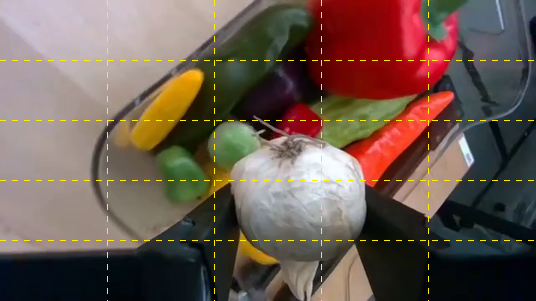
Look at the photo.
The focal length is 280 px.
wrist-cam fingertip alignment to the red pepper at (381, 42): right by 4.1 cm, up by 5.9 cm
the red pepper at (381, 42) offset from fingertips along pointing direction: 3.9 cm
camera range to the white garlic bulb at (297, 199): 7.8 cm
